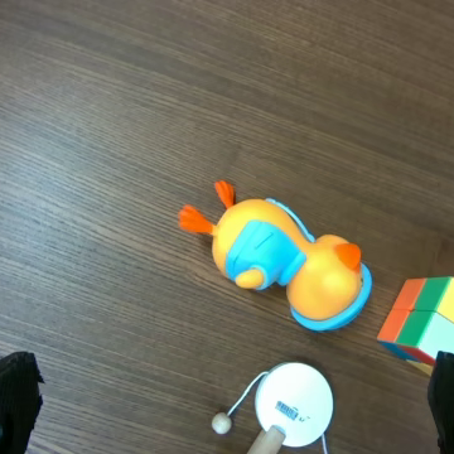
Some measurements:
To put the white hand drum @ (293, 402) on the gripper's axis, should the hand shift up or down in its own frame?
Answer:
You'd move down.
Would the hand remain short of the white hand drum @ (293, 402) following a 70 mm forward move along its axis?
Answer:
yes
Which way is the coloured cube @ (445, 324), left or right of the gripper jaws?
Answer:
The coloured cube @ (445, 324)? right.
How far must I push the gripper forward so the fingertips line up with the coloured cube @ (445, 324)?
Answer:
118 mm forward.
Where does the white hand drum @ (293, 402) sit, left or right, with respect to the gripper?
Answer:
Pretty sure it's right.
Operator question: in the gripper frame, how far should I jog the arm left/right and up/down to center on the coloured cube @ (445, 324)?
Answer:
Move the gripper 123 mm right and 83 mm down.
